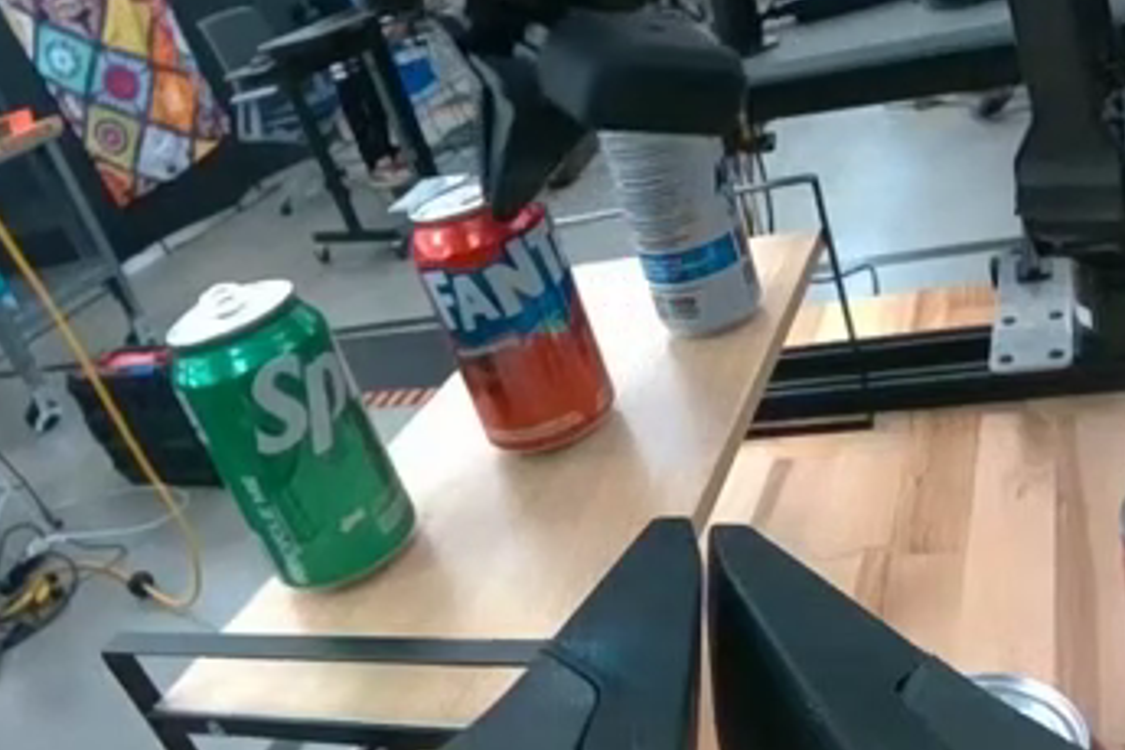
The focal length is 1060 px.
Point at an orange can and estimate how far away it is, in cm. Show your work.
Location: (516, 317)
Endpoints: (448, 337), (574, 285)
Apparent size = √((574 - 448)² + (337 - 285)²) = 136 px
Physical size ≈ 6.3 cm
Depth = focal length · physical size / apparent size = 1060 · 6.3 / 136 = 49.1 cm
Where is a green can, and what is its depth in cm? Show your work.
Location: (288, 432)
Endpoints: (217, 285), (357, 583)
Apparent size = √((357 - 217)² + (583 - 285)²) = 329 px
Physical size ≈ 13.5 cm
Depth = focal length · physical size / apparent size = 1060 · 13.5 / 329 = 43.5 cm
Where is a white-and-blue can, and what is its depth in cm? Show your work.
Location: (689, 226)
Endpoints: (633, 241), (732, 209)
Apparent size = √((732 - 633)² + (241 - 209)²) = 104 px
Physical size ≈ 5.3 cm
Depth = focal length · physical size / apparent size = 1060 · 5.3 / 104 = 54.0 cm
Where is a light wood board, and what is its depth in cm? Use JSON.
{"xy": [529, 520], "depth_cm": 45.2}
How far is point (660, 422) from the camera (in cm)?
49.2
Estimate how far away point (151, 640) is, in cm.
39.3
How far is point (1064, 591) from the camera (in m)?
0.520
